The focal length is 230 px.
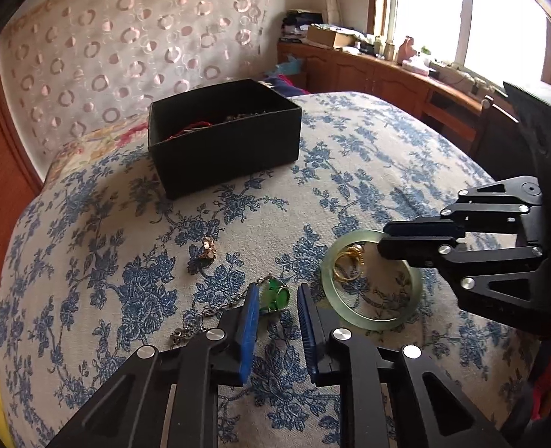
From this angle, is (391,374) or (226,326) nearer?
(391,374)

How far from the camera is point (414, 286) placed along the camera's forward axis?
13.3 cm

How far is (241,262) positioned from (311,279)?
0.152ft

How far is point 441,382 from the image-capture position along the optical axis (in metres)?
0.04

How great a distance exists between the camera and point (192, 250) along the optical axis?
0.505 ft

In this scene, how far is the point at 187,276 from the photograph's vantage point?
141mm

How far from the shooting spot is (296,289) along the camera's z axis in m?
0.14

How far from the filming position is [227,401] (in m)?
0.09

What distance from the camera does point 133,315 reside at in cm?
12.1

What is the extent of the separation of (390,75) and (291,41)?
1.09m

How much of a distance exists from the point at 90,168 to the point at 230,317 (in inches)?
11.82

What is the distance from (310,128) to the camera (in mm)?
270

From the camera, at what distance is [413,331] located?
113 mm

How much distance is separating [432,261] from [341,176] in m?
0.12

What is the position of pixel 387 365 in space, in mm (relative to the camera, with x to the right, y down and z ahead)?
(39, 48, 61)

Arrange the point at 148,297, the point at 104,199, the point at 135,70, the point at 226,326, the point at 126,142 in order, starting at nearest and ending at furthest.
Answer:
the point at 226,326 → the point at 148,297 → the point at 104,199 → the point at 126,142 → the point at 135,70

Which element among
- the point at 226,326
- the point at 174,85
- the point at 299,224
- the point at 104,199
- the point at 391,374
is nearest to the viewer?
the point at 391,374

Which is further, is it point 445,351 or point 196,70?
point 196,70

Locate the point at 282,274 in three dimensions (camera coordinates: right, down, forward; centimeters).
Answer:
(0.4, 3.2, 14.3)

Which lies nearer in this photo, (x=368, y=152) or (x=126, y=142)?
(x=368, y=152)

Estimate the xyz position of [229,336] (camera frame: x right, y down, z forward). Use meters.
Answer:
(-0.017, 0.041, 0.075)

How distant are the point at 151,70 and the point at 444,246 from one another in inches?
82.52

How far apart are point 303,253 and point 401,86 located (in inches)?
54.35
